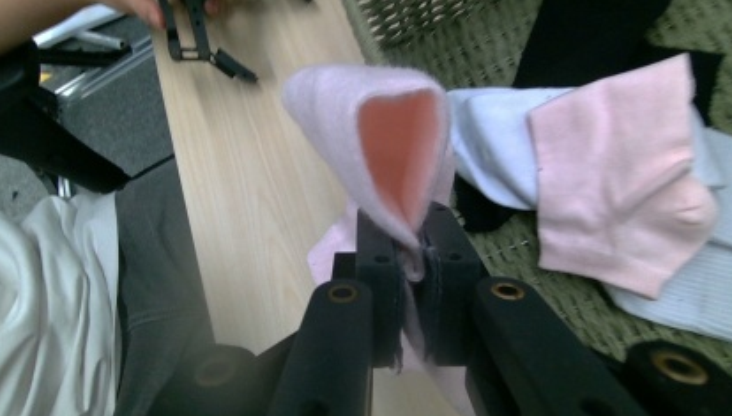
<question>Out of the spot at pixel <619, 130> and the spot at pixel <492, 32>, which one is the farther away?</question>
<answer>The spot at pixel <492, 32>.</answer>
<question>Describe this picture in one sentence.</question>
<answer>A black gripper holds up a piece of pale pink fabric over a light wooden surface, next to a woven basket with socks in it, while a person sits at the left.</answer>
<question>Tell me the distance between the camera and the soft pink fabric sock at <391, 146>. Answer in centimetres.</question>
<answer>10.9 cm.</answer>
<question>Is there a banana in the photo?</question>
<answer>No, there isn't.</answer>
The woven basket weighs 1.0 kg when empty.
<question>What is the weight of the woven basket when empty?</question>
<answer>The empty woven basket weighs 1.0 kg.</answer>
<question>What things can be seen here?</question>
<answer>There are pink, pale blue and black socks or fabric pieces, a woven basket, a wooden surface, a black gripper, and part of a person.</answer>
